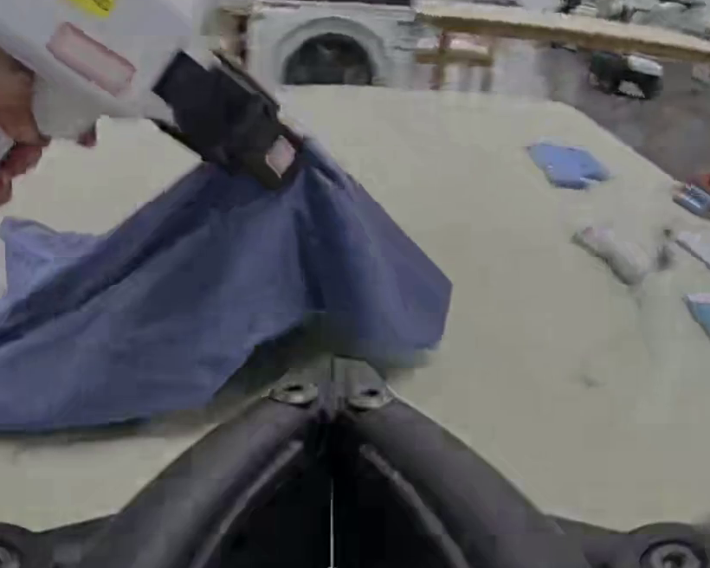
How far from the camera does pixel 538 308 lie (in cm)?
49.9

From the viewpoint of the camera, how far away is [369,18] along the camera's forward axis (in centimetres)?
149.5

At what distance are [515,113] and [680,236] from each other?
1.948 feet

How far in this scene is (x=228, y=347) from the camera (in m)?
0.35

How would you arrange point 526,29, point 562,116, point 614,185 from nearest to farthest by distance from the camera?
point 614,185 < point 562,116 < point 526,29

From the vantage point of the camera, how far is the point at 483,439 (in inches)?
14.45

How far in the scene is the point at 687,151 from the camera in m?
2.73

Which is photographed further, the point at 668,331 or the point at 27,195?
the point at 27,195

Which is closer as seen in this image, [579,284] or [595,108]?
[579,284]

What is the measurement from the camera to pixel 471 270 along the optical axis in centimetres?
55.2

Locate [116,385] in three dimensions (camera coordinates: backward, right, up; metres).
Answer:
(-0.332, -0.169, -0.082)

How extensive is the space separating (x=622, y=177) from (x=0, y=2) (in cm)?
92.7

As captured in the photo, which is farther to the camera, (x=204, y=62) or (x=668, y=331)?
(x=668, y=331)

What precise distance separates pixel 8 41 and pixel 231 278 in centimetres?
23.2

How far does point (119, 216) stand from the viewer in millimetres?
580

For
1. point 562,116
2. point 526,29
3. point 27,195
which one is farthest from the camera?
point 526,29

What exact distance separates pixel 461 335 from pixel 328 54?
142.8cm

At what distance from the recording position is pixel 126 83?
174 mm

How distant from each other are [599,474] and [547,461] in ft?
0.14

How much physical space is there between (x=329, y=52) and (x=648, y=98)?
11.549ft

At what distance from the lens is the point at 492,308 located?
497 millimetres

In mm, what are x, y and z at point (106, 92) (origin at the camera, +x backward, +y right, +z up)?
(-171, -101, 73)

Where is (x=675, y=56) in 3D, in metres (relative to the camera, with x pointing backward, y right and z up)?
(-1.612, 1.359, 0.841)
